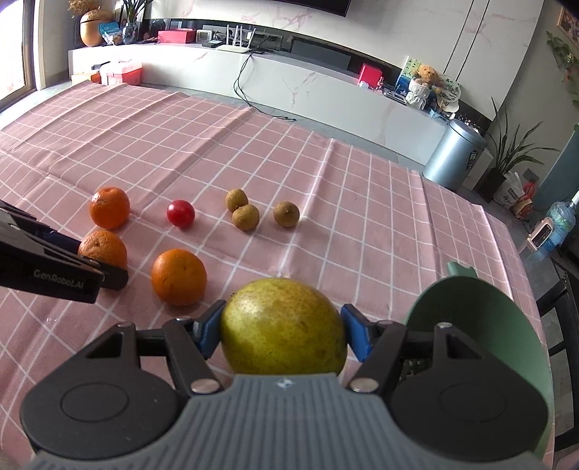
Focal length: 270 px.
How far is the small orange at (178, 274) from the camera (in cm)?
20.5
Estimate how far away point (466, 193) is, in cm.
147.7
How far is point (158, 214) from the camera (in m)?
0.265
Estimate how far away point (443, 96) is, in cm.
133.5
